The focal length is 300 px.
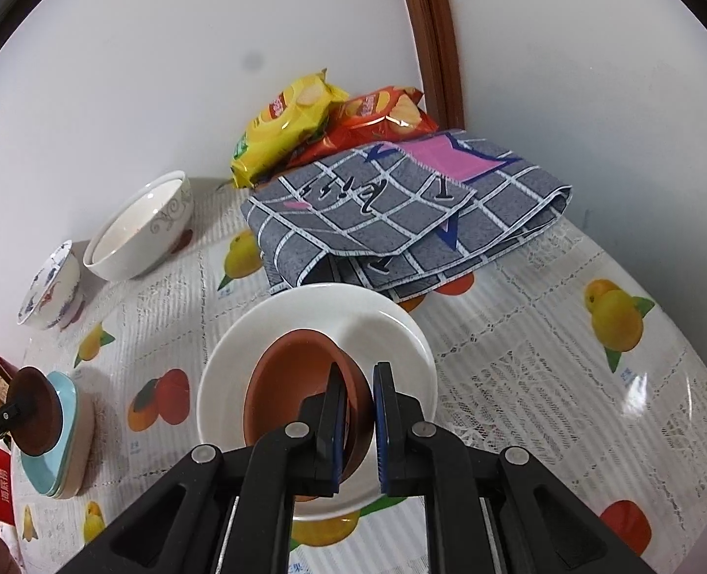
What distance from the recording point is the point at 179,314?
0.269 m

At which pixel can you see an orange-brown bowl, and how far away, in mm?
[295,387], 134 mm

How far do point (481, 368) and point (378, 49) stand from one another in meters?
0.514

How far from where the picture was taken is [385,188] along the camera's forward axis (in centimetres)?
27.0

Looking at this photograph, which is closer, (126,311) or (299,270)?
(299,270)

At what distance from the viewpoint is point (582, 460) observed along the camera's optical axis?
11.7cm

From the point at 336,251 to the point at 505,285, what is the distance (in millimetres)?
130

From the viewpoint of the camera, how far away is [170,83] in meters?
0.319

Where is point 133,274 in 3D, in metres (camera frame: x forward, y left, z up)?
(0.314, 0.283, 0.018)

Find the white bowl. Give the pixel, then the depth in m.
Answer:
(384,334), 0.154 m

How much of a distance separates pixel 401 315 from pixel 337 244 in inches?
2.82

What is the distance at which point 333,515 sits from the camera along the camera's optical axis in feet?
0.301

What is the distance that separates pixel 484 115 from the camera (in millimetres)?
424

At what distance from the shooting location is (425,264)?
0.214m

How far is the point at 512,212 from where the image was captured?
0.211 meters

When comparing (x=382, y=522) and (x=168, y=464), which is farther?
(x=168, y=464)

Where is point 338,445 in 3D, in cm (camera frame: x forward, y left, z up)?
(7.3, 0.4, -4.3)

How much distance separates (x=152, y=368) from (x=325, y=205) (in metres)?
0.226

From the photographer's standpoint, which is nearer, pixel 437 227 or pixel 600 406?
pixel 600 406
